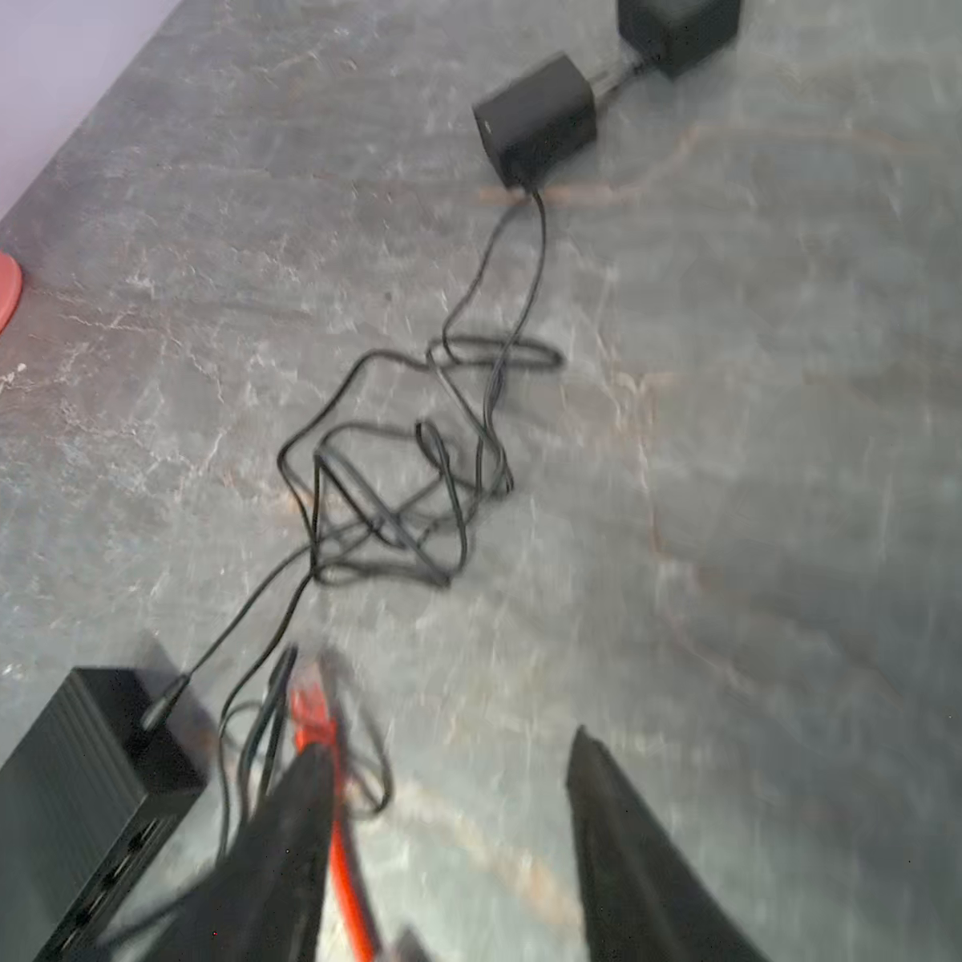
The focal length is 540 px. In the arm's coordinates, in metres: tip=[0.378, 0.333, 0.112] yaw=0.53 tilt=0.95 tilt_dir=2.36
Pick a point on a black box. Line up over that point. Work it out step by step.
Black box: at (27, 879)
Spot straight below the gripper: (544, 751)
Gap right in the image ≈ -0.187 m
Gap up in the image ≈ -0.039 m
Image right, in the arm's axes = (cos(yaw), sin(yaw)) = (cos(0.53), sin(0.53)) = (0.863, 0.506)
Image up, in the arm's axes = (-sin(yaw), cos(yaw)) = (-0.506, 0.863)
Move = gap right × image right + gap up × image up = -0.187 × (0.863, 0.506) + (-0.039) × (-0.506, 0.863) = (-0.142, -0.128) m
Goal = tip + move = (0.378, 0.333) + (-0.142, -0.128) = (0.236, 0.205) m
Distance to move = √((-0.142)² + (-0.128)²) = 0.191 m
Already lined up (within 0.02 m)? 0.191 ≥ 0.02, so no
